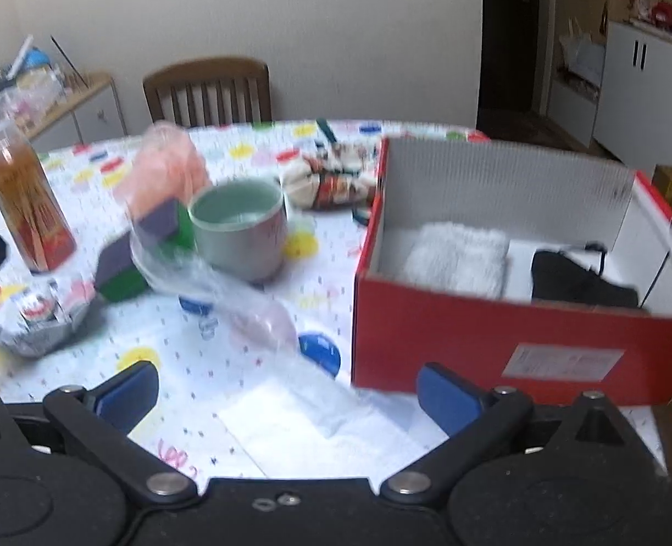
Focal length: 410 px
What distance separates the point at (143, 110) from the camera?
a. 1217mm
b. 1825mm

a

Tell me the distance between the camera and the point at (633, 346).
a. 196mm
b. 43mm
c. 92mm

a

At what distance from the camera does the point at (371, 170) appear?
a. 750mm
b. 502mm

b

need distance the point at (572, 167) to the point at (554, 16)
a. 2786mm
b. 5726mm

a

